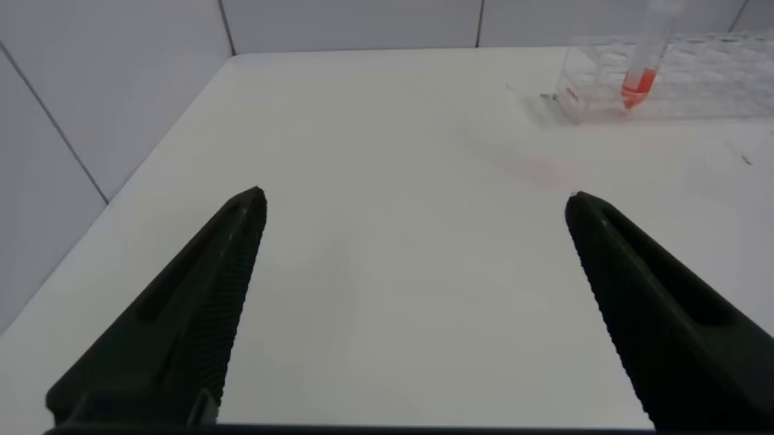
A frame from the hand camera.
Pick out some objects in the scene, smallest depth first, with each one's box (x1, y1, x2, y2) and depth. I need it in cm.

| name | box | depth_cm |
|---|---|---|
| test tube with red liquid | [620, 0, 687, 110] | 41.4 |
| clear plastic tube rack | [556, 33, 774, 122] | 45.9 |

